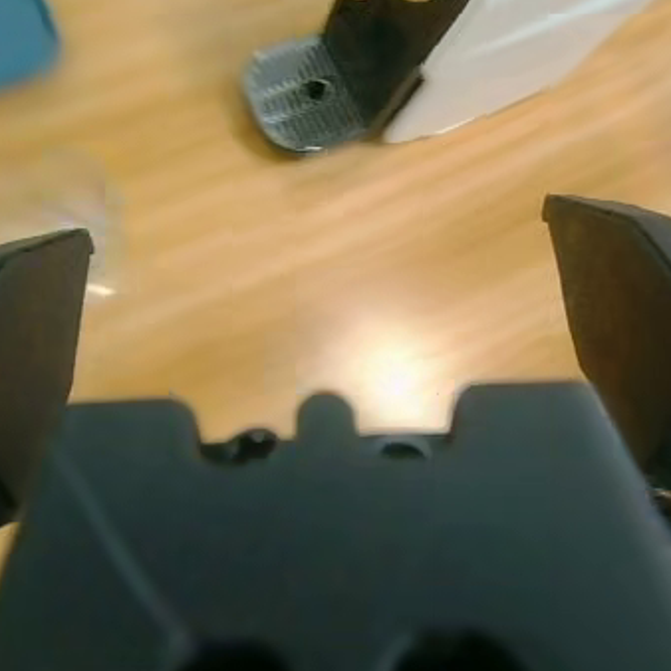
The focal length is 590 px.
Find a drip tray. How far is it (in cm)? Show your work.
Location: (302, 106)
Edge pixels: (272, 47), (323, 148)
Size in pixels = √((323 − 272)² + (148 − 47)²) = 113 px
Actual size ≈ 8.4 cm
Distance from the camera = focal length × actual size / size in pixels = 590 × 8.4 / 113 = 43.9 cm
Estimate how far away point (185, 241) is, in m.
0.407
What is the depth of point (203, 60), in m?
0.442
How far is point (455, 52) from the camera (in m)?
0.334
